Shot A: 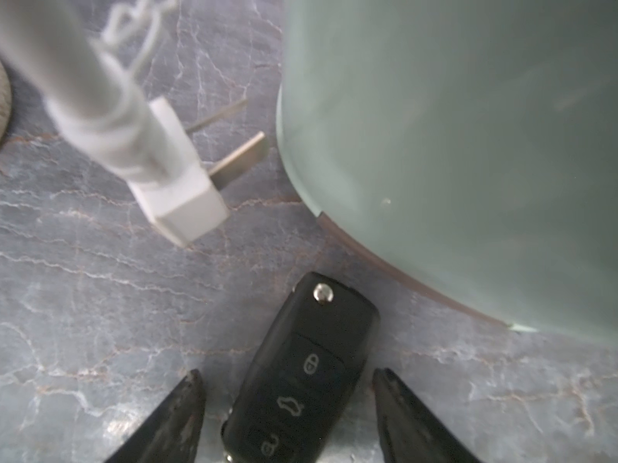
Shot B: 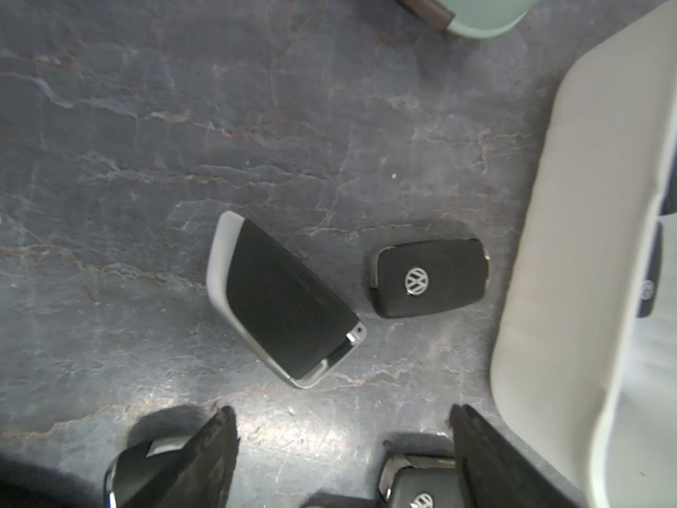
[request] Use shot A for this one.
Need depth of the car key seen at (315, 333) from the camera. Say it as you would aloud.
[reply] Eight centimetres
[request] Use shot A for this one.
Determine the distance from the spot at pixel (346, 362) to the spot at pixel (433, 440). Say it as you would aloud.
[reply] Three centimetres
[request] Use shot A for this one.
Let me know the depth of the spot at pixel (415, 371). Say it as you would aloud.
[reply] Ten centimetres
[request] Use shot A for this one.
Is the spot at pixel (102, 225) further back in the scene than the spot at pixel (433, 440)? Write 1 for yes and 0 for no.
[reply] 1
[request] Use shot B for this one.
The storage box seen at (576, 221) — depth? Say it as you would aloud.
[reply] Twelve centimetres
